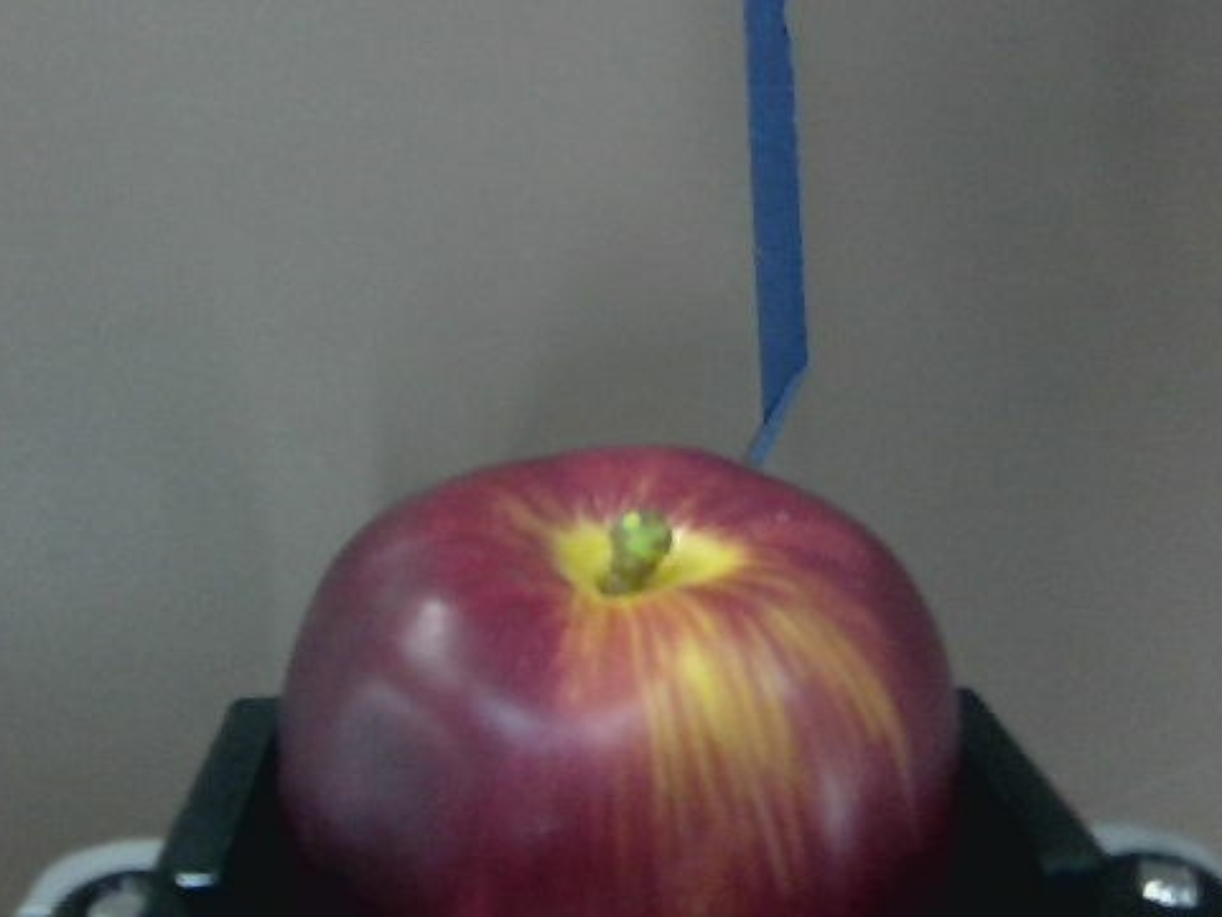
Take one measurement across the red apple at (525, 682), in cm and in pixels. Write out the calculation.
Actual size ≈ 8.5 cm
Opposite edges: (286, 682), (950, 682)
Size in pixels = 950 − 286 = 664 px
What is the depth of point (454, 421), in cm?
23.3
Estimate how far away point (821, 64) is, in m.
0.24
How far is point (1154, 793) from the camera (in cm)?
24.1
